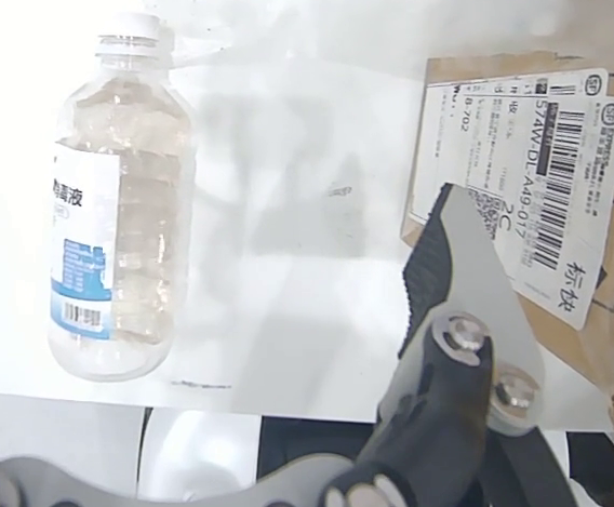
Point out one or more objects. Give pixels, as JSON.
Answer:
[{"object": "clear capped bottle", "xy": [118, 215]}]

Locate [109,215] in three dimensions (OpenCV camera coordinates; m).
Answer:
(-0.087, -0.015, 0.222)

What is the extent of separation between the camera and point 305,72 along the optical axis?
0.941ft

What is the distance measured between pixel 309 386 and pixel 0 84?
263mm

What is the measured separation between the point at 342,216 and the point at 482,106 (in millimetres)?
103

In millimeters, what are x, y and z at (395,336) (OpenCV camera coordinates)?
(52, 50, 352)

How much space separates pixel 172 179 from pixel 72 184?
53 millimetres

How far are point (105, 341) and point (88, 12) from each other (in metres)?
0.17

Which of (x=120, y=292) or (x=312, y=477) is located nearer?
(x=312, y=477)

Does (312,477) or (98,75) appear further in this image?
(98,75)

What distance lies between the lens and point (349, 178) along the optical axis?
31.3 cm

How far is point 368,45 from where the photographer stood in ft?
0.95

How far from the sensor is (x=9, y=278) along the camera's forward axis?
0.941 feet

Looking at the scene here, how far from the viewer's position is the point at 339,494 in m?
0.07

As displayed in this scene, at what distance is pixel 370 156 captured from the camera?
0.31 metres

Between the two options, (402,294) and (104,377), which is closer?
(104,377)

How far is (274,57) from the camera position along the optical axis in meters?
0.28

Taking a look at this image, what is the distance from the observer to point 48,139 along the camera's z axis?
0.874 ft
